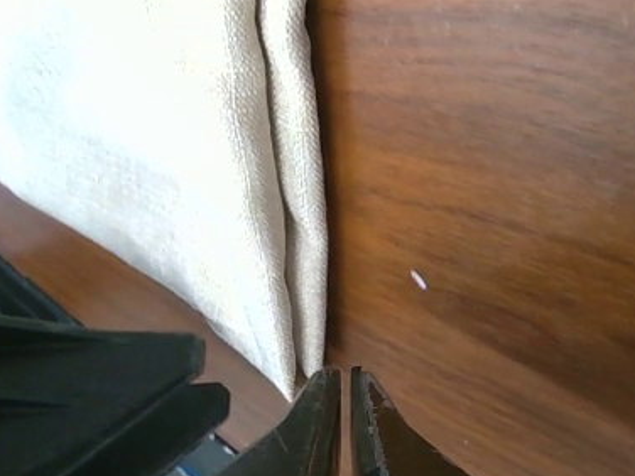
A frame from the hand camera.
How distant is the spot at pixel (497,130) from the spot at pixel (4,189)? I need it in inches.
=> 13.7 inches
Give me the difference in range between the spot at pixel (4,189) and the spot at pixel (380,259), the first being farther. I need it in inches.
=> 9.1 inches
Can you tell me which is farther away, the spot at pixel (470,409) or the spot at pixel (627,85)?
=> the spot at pixel (470,409)
Order the spot at pixel (124,130) and the spot at pixel (76,407) by distance to the camera: which is closest?
=> the spot at pixel (76,407)
Is it more than 9 inches from the camera to the spot at pixel (497,130)? (yes/no)
=> no
I want to know how far the spot at pixel (76,407) is from the spot at pixel (627,85). I need it in inches.
=> 6.3 inches
